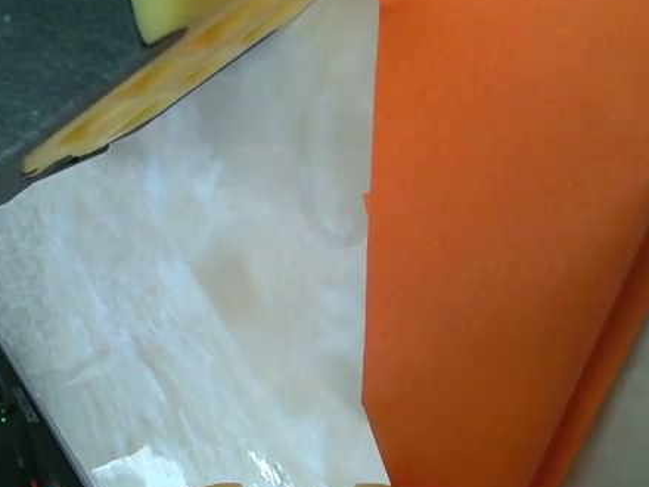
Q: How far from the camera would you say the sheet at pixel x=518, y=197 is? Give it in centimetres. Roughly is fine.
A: It's about 7 centimetres away.
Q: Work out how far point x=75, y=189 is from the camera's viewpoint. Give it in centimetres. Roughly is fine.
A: I'd say 20 centimetres.
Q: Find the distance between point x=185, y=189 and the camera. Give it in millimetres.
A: It's about 138 millimetres away.
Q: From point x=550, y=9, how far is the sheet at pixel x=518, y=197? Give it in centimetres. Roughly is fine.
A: Approximately 2 centimetres.
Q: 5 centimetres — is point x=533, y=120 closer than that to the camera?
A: No
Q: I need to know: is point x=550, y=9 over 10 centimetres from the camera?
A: No
